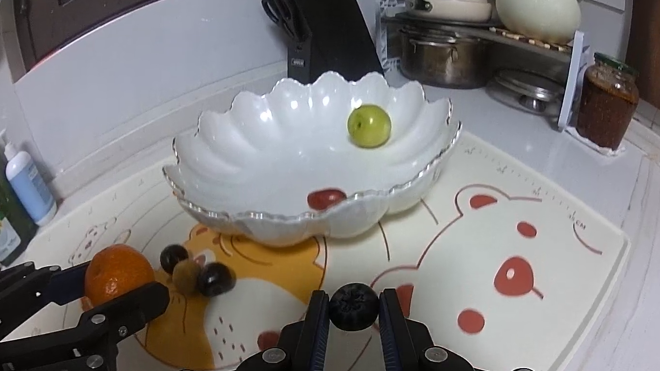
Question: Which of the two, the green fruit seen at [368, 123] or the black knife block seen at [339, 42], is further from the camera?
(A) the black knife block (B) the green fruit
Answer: (A)

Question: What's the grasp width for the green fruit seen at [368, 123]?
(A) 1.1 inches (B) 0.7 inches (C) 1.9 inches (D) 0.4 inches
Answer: (C)

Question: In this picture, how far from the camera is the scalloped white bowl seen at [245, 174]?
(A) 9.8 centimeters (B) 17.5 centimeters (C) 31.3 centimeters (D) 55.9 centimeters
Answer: (C)

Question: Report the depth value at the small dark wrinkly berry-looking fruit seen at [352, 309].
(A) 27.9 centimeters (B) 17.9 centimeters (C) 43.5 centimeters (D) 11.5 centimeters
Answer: (D)

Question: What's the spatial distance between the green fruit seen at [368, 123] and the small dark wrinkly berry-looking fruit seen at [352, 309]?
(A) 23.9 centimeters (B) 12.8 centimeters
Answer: (A)

